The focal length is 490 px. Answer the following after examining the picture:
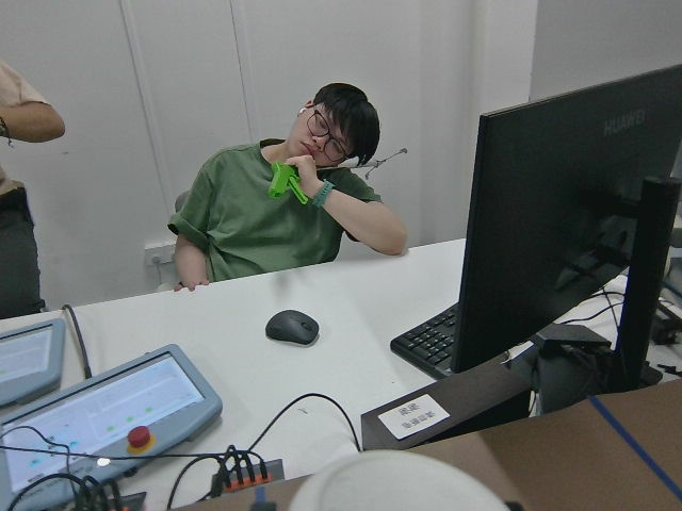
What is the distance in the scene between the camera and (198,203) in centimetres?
133.0

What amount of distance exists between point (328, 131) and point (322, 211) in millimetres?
212

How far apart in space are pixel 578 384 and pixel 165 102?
193.2cm

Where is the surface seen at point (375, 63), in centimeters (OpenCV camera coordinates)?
(15.2, -86.9, 224.3)

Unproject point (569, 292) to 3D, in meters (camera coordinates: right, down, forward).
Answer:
(0.317, 0.054, 0.688)

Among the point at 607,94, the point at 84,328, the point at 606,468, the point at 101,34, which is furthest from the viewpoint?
the point at 101,34

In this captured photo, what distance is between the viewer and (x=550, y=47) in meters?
1.700

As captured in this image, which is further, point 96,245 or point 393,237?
point 96,245

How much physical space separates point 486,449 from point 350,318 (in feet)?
1.536

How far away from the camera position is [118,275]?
231.7 cm

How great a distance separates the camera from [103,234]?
2224 mm

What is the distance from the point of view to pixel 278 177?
41.54 inches

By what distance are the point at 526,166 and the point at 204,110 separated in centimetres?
187.5

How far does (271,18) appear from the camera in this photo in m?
2.060

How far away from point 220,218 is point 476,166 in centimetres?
96.1

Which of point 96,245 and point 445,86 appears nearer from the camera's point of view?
point 445,86

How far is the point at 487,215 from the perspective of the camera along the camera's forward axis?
1.671 ft

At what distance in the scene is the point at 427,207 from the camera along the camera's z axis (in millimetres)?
2548

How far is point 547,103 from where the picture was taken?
1.651 ft

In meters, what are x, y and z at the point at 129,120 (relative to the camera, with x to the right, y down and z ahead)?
(-0.893, -0.559, 2.067)

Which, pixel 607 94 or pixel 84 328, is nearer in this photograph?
pixel 607 94

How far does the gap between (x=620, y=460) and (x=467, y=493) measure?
1.337ft

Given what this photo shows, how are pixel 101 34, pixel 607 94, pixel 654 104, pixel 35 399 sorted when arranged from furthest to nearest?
pixel 101 34 > pixel 35 399 > pixel 654 104 > pixel 607 94
